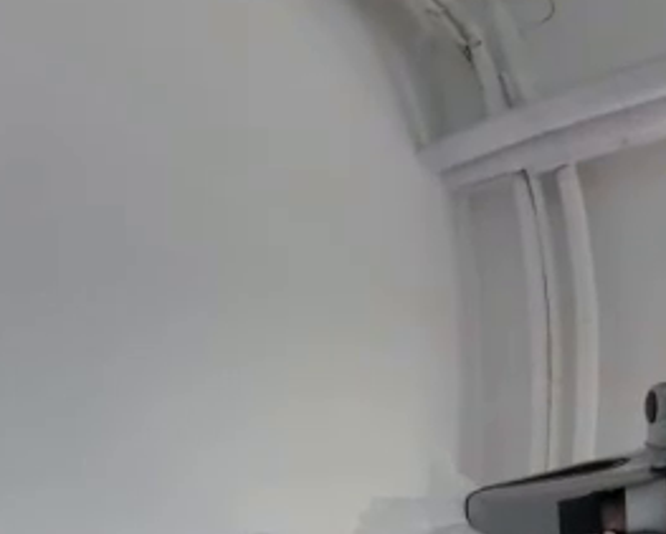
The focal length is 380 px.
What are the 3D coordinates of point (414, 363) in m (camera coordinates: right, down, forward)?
(0.287, 0.321, 1.328)

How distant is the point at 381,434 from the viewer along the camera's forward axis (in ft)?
3.659

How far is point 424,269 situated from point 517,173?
649 millimetres

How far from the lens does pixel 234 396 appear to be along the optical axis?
0.750 metres

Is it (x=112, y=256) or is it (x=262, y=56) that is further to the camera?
(x=262, y=56)

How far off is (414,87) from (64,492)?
2.086m

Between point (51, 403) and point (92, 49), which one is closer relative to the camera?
point (51, 403)

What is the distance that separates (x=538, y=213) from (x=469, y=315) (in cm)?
51.7

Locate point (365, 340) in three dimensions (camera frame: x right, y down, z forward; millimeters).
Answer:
(101, 212, 1138)

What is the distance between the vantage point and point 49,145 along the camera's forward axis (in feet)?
1.903

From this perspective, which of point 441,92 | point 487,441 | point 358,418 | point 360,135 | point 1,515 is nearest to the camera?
point 1,515

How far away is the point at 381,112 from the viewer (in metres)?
1.553

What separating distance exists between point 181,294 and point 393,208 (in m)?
0.915

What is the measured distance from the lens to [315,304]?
1.005m

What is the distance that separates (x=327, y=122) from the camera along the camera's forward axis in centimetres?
125.4

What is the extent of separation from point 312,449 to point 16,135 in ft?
3.112

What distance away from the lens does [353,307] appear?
1.124m

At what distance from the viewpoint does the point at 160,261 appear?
69.7 centimetres

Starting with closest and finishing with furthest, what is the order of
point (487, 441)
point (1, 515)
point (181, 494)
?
point (1, 515) → point (181, 494) → point (487, 441)

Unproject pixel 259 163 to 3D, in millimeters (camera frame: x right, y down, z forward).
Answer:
(-176, -267, 974)

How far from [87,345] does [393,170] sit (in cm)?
124.5

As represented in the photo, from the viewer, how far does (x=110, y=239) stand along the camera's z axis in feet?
2.063

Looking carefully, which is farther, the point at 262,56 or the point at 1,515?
the point at 262,56
